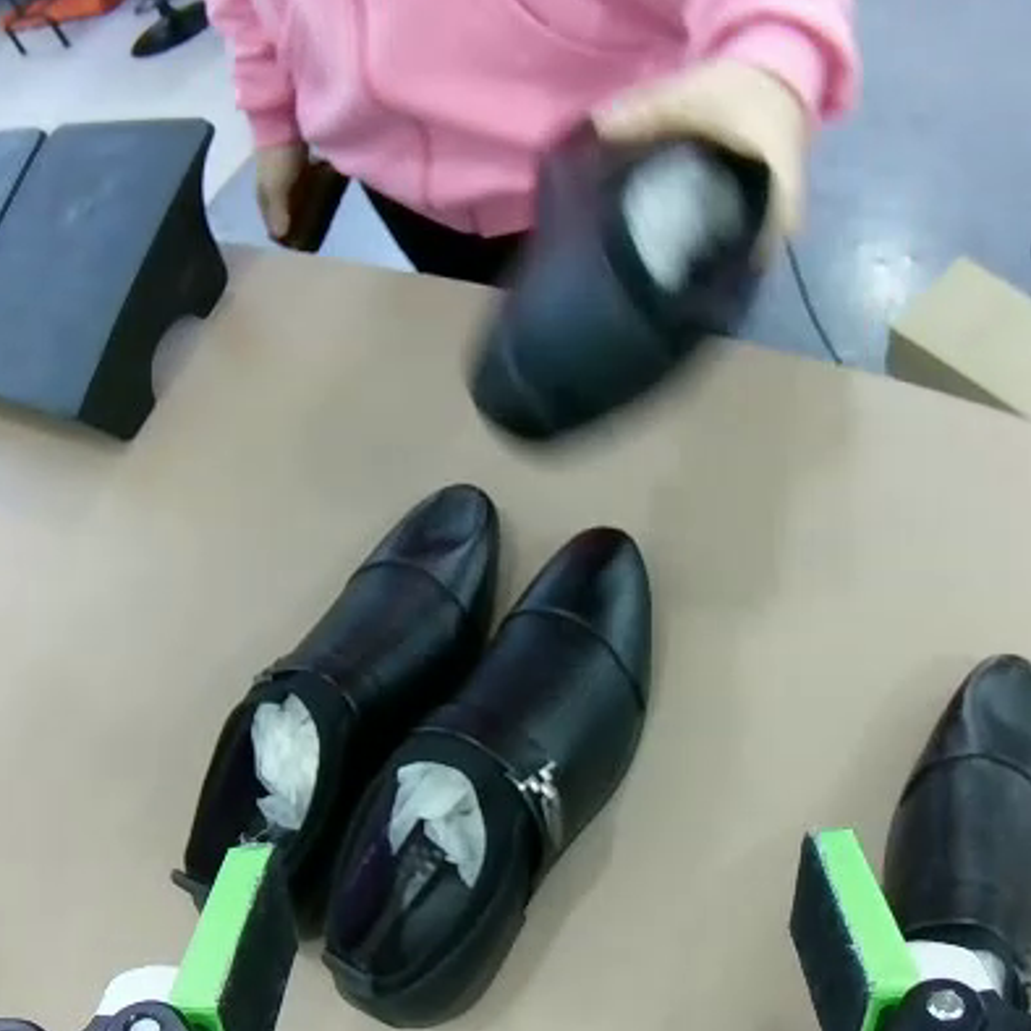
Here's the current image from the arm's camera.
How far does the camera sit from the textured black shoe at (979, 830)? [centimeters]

37.0

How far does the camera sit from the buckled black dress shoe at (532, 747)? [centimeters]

41.5

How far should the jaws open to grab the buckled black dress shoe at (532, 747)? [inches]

3.5

